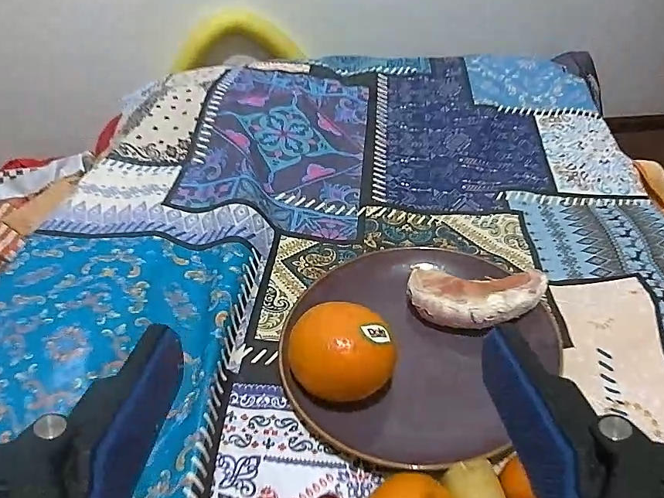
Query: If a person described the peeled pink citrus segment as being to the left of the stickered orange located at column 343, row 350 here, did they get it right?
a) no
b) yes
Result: a
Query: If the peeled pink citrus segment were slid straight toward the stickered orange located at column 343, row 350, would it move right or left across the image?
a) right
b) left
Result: b
